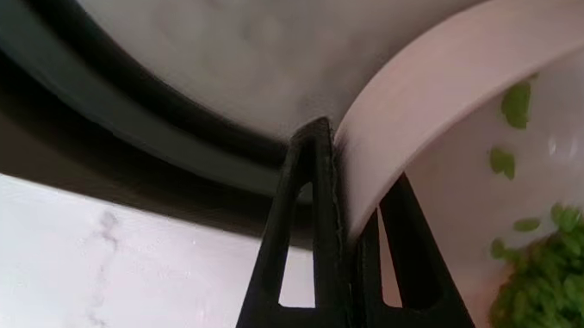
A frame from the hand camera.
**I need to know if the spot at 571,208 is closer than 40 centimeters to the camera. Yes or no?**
Yes.

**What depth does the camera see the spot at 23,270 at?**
It's roughly 38.7 centimeters from the lens.

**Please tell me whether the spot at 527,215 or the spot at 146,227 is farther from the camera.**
That's the spot at 146,227.

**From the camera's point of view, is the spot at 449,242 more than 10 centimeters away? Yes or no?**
Yes.

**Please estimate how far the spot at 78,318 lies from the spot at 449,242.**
approx 32.3 centimeters

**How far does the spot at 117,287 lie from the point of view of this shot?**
38.9 centimeters, roughly.

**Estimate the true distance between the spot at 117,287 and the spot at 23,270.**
It comes to 6.7 centimeters.

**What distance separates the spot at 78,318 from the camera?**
The camera is 41.0 centimeters from the spot at 78,318.

